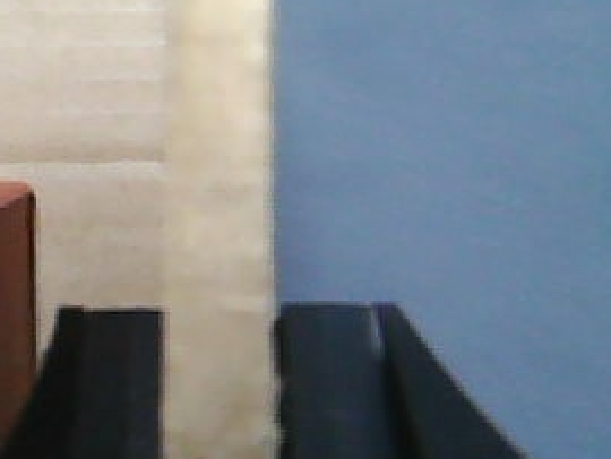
Depth comparison of the spot at pixel x=132, y=369 and the spot at pixel x=64, y=125: the farther is the spot at pixel x=64, y=125.
By my estimate, the spot at pixel x=204, y=414 is 83 millimetres from the camera.
The depth at the spot at pixel x=98, y=342 is 104 millimetres.
From where the picture was taken, the spot at pixel x=96, y=204 is about 278 millimetres away.
Of the spot at pixel x=50, y=292 and the spot at pixel x=105, y=315, the more distant from the viewpoint is the spot at pixel x=50, y=292.
Going straight from the spot at pixel x=132, y=369 to the spot at pixel x=204, y=414 covers 19 millimetres.
The spot at pixel x=98, y=342 and the spot at pixel x=50, y=292 are 177 millimetres apart.
